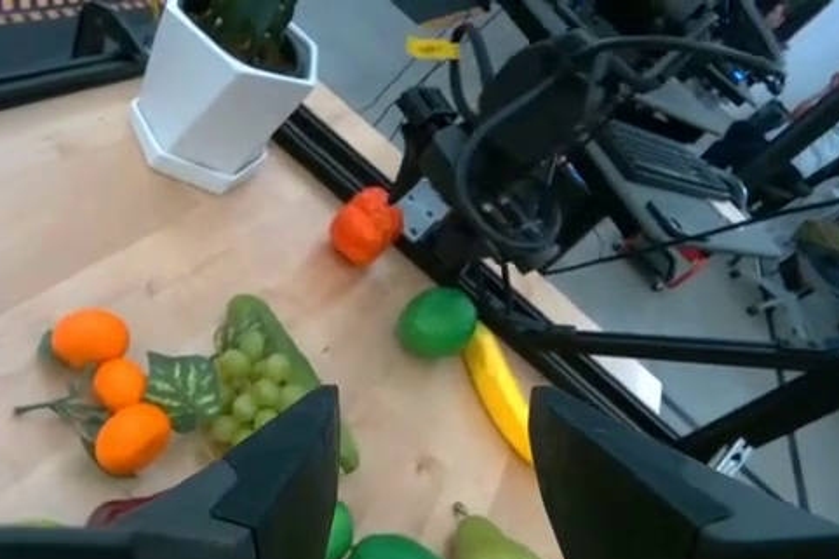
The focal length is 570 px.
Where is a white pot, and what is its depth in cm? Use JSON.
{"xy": [211, 107], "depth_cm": 45.8}
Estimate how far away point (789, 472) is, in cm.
266.8
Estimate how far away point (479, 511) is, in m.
0.485
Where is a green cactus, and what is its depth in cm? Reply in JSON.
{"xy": [239, 37], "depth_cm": 45.9}
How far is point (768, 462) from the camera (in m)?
2.618
